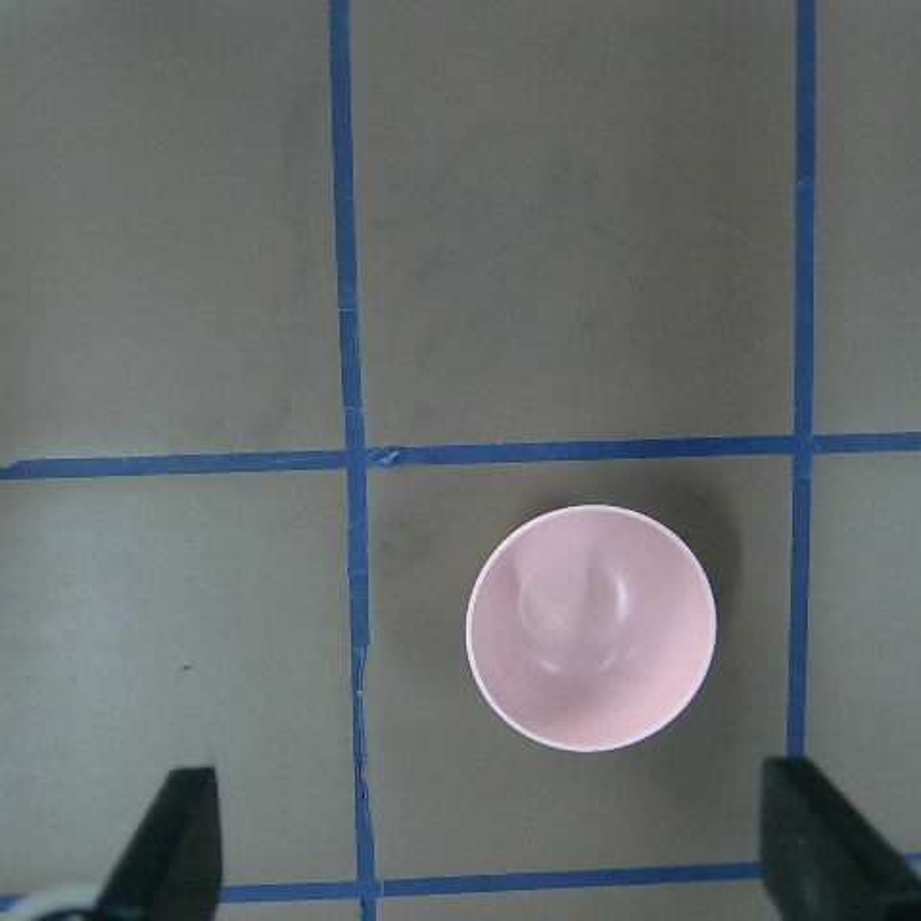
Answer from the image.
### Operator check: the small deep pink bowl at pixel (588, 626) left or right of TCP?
right

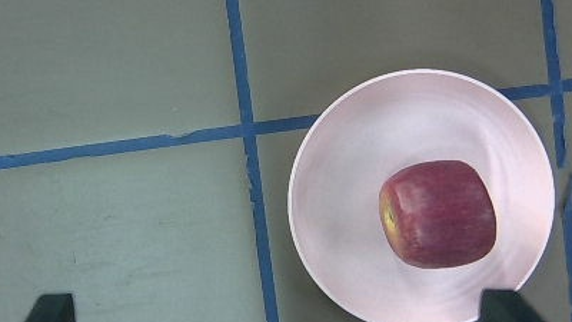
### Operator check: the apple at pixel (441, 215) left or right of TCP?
right

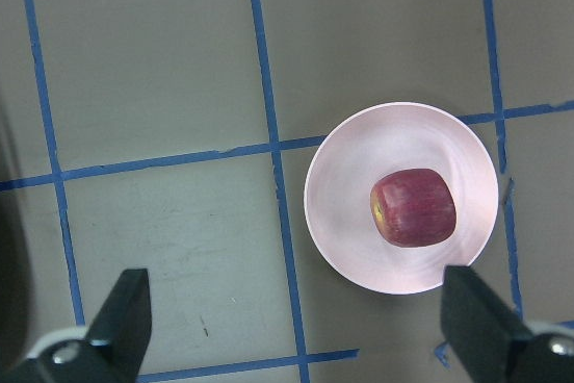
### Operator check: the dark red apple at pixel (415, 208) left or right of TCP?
right

